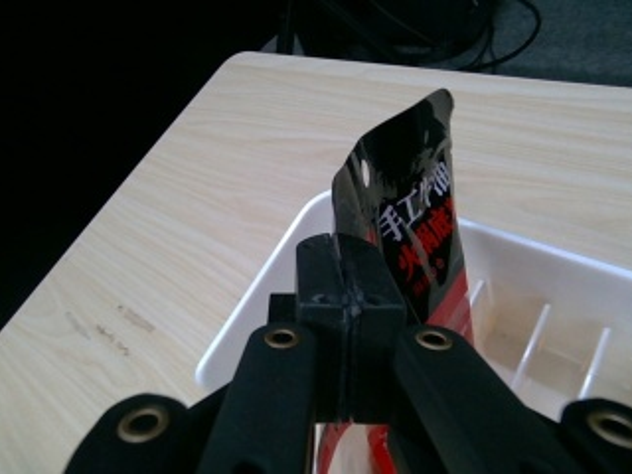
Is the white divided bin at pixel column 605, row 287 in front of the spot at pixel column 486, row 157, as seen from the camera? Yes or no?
yes
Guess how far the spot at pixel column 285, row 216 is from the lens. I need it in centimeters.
about 34.9 centimeters
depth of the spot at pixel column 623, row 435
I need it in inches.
about 2.2 inches
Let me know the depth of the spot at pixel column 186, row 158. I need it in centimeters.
about 43.2 centimeters
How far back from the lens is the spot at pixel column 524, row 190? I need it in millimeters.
about 292 millimeters
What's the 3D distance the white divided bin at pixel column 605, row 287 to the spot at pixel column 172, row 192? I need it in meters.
about 0.355 meters
